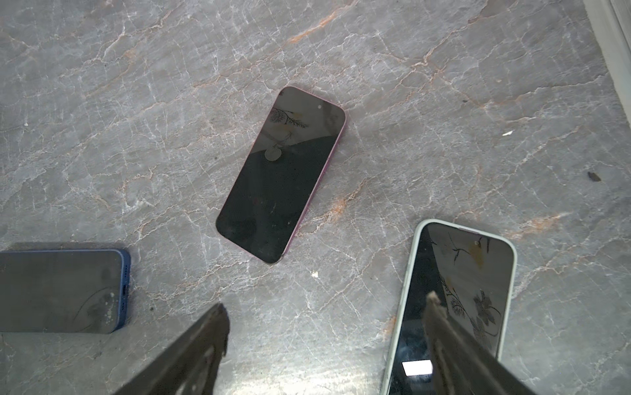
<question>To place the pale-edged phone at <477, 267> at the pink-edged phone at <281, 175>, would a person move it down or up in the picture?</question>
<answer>up</answer>
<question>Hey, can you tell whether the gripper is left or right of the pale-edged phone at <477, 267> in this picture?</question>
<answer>left</answer>
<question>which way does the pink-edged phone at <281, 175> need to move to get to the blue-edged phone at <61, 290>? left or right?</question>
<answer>left</answer>
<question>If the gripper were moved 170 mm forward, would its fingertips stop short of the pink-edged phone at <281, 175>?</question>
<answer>no</answer>
